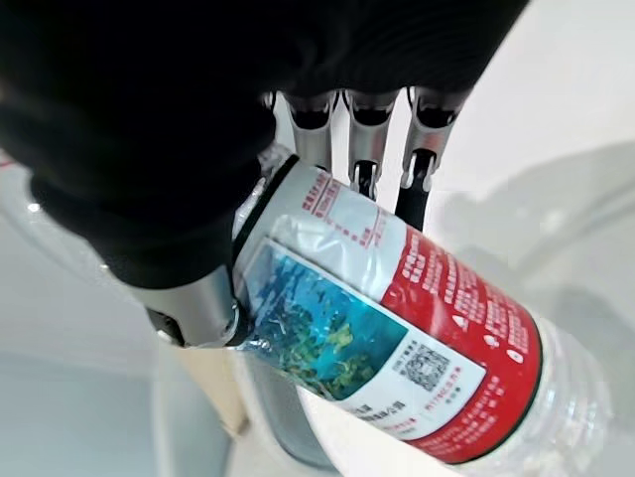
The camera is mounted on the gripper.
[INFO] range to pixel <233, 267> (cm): 9
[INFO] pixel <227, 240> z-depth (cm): 7
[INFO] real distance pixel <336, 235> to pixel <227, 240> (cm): 3
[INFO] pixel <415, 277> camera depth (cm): 9
